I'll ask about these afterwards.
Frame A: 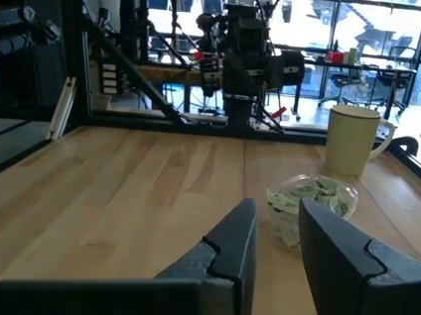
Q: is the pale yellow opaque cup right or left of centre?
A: right
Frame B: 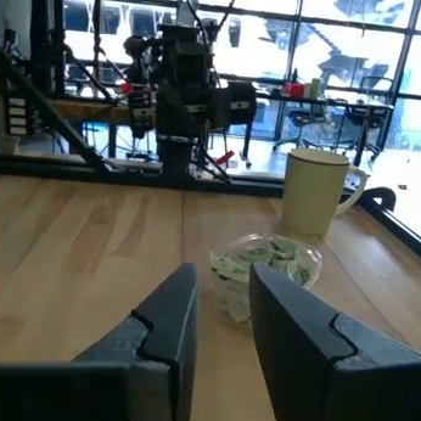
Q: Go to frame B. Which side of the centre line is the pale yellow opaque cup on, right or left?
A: right
